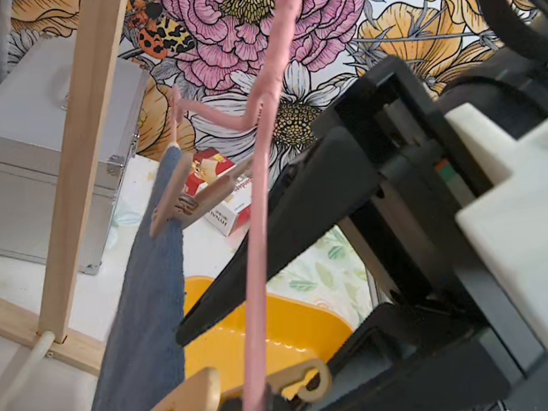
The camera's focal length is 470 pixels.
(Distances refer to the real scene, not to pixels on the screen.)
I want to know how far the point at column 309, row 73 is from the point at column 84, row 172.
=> 47.7 cm
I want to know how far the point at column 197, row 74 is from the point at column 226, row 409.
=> 72.8 cm
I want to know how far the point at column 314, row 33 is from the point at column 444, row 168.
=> 62.9 cm
